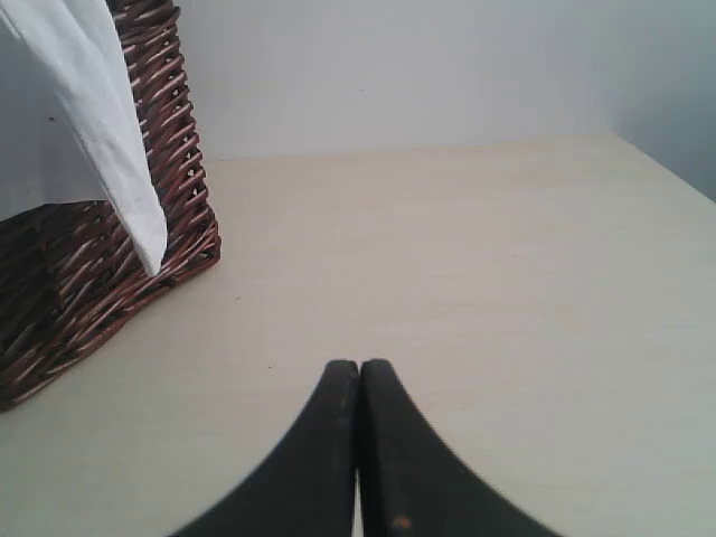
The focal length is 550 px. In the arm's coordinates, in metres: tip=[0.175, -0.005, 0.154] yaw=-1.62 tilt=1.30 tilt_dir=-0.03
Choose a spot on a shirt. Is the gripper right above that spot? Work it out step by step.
Shirt: at (96, 124)
Where the gripper would land: below the picture
Error right in the picture ≈ -0.120 m
Error up in the picture ≈ 0.163 m
Picture right, in the arm's axes = (cos(yaw), sin(yaw)) = (cos(-1.62), sin(-1.62)) = (-0.049, -0.999)
Picture up, in the arm's axes = (-sin(yaw), cos(yaw)) = (0.999, -0.049)
Move = error right * picture right + error up * picture up = -0.120 * (-0.049, -0.999) + 0.163 * (0.999, -0.049) = (0.169, 0.112) m
Goal = tip + move = (0.175, -0.005) + (0.169, 0.112) = (0.344, 0.107) m
Length of the move = sqrt(0.169^2 + 0.112^2) = 0.203 m
Lined up (within 0.02 m)? 0.203 >= 0.02, so no
